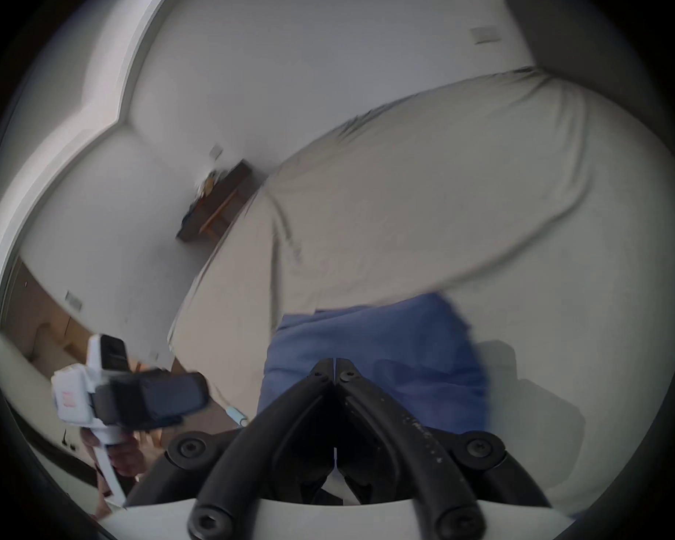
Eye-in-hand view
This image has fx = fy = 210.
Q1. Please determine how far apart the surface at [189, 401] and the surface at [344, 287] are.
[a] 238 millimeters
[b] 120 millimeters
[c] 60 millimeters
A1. a

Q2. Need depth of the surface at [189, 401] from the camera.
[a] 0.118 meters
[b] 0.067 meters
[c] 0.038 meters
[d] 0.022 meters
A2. a

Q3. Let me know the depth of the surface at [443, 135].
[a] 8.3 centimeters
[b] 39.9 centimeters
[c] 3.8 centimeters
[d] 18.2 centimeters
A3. b

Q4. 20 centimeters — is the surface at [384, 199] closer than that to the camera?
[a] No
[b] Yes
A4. a

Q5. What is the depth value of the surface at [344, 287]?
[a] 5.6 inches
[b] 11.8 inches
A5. b

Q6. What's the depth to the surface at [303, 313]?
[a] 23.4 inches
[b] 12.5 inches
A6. b

